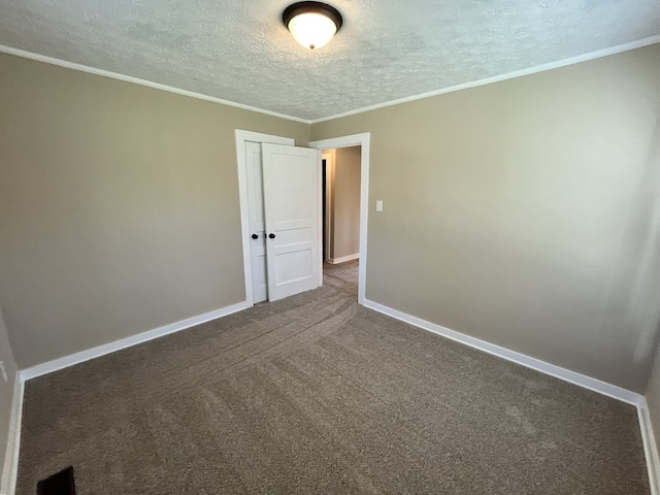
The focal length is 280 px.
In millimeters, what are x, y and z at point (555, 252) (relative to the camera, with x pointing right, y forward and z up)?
(1675, 2061, -35)

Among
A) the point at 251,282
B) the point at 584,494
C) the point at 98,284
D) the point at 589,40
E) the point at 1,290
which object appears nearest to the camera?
the point at 584,494

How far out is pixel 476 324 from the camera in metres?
2.54

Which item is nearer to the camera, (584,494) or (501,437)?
(584,494)

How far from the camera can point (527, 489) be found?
4.41 ft

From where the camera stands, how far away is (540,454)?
1.52 meters

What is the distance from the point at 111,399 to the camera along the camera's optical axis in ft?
6.17

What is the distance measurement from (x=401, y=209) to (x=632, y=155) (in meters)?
1.64

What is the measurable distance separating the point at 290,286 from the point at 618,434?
308cm

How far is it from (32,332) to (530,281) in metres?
3.82

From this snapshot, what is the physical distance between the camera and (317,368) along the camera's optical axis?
7.32 feet

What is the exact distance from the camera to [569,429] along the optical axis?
1.68m

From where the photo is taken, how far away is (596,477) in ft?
4.59

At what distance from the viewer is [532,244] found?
2.15 metres

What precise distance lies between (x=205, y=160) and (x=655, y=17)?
3.17 m

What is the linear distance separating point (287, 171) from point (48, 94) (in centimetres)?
203

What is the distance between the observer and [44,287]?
207cm

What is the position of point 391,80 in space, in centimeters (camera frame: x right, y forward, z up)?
(50, 224, 134)

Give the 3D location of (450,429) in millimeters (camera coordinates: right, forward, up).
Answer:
(726, 1675, -1100)

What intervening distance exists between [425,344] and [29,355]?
125 inches

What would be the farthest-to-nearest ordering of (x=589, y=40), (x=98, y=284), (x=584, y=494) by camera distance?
(x=98, y=284) > (x=589, y=40) > (x=584, y=494)

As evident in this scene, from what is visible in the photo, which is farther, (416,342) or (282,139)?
(282,139)
